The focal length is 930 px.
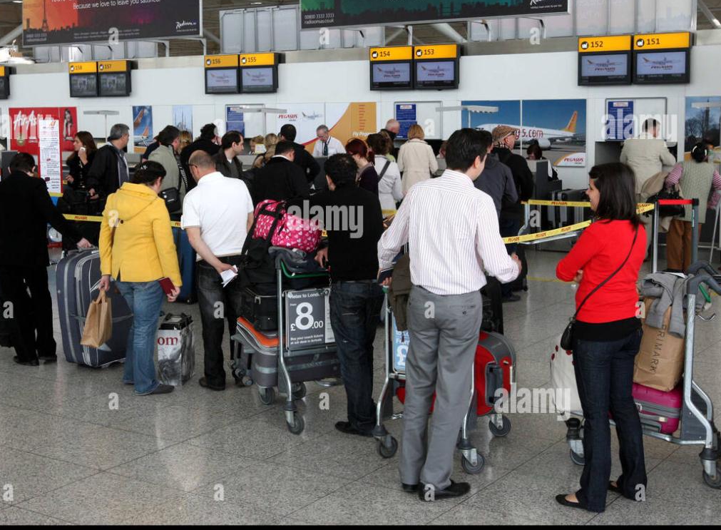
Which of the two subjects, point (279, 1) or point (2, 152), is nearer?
point (2, 152)

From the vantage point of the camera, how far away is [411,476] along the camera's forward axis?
4495mm

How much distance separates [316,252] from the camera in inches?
213

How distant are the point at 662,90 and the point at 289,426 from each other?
886cm

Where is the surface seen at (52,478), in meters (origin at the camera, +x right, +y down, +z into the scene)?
(-1.54, 1.07, 4.62)

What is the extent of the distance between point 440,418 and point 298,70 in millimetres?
11414

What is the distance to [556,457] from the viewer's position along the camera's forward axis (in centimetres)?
502

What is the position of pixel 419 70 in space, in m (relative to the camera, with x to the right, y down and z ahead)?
(0.88, -2.90, 13.95)

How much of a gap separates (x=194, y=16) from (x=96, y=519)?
13252 millimetres

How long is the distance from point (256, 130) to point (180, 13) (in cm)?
270

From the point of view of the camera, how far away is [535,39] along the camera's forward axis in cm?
1315

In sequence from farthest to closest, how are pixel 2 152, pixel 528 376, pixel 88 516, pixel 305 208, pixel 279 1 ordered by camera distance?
1. pixel 279 1
2. pixel 2 152
3. pixel 528 376
4. pixel 305 208
5. pixel 88 516

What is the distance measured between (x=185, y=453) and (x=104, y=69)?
13.1 meters

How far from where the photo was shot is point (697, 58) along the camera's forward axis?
1217 centimetres

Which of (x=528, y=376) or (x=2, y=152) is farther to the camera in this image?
(x=2, y=152)

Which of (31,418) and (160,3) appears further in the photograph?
(160,3)

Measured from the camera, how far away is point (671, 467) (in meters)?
4.85

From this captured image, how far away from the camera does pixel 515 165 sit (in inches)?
363

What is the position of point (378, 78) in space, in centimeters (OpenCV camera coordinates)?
(27, -286, 1425)

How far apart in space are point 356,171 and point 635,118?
27.7ft

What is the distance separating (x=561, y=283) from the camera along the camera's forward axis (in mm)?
10368

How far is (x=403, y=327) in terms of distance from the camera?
4.56 metres

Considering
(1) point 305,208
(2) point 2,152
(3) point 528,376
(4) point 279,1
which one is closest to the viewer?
(1) point 305,208
